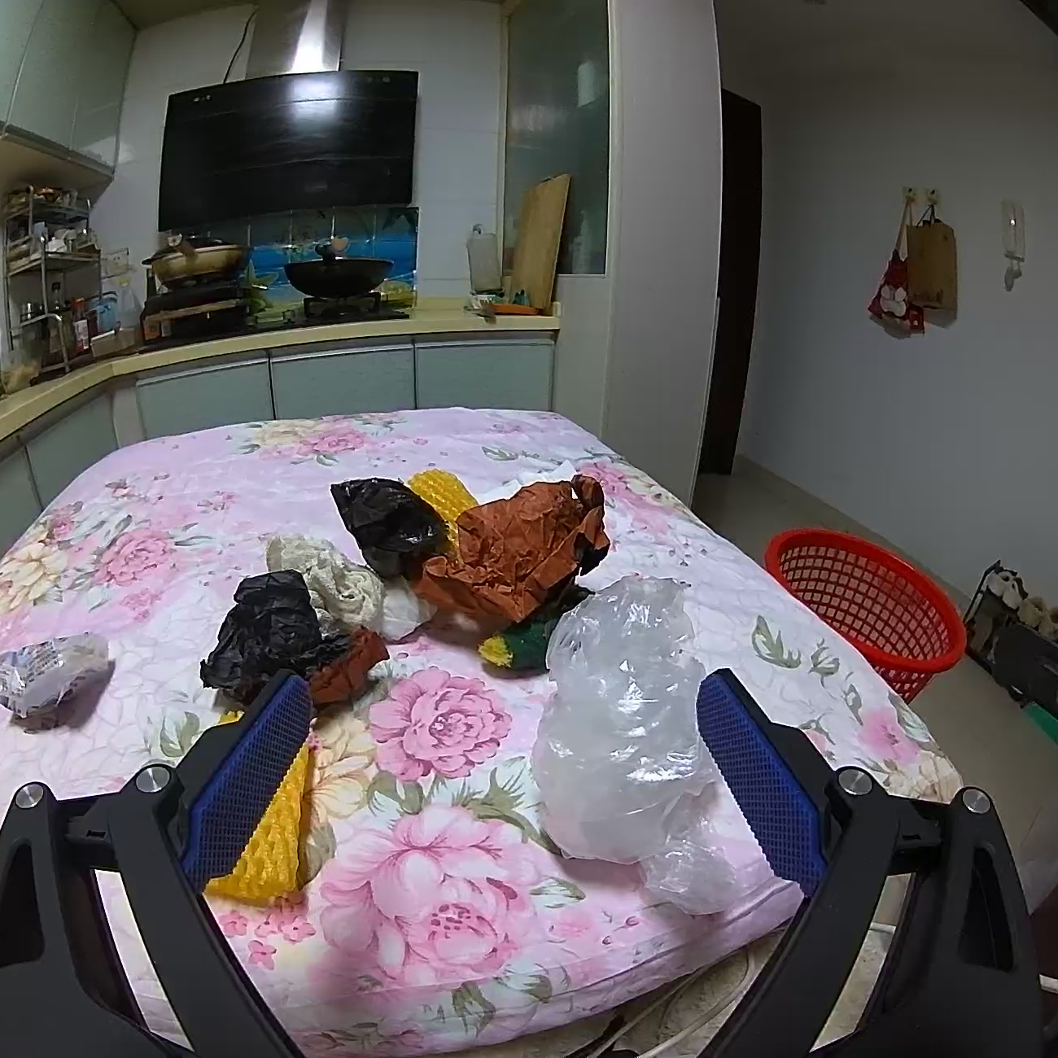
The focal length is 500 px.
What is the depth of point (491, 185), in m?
1.459
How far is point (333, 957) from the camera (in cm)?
11.3
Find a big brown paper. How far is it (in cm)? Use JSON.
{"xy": [521, 545], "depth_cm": 24.6}
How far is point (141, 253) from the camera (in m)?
1.138
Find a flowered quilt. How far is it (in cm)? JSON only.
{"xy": [439, 927], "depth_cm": 12.8}
